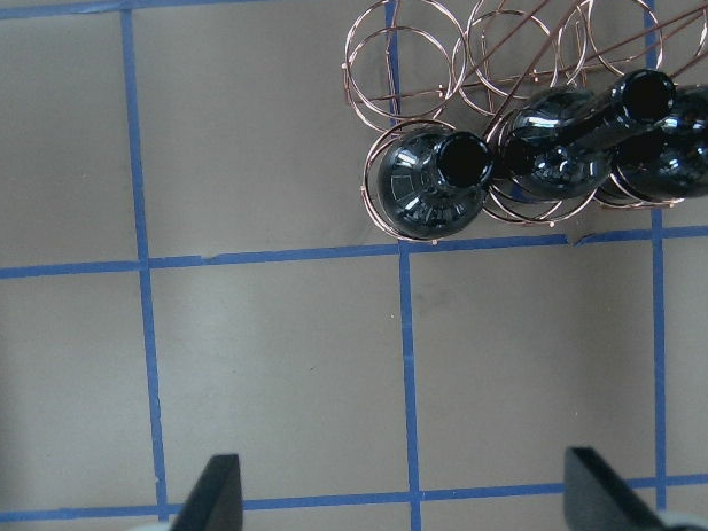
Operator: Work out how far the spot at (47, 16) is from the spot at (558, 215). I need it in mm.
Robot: 507 millimetres
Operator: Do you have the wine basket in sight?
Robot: yes
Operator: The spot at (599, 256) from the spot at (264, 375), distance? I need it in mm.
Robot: 337 millimetres
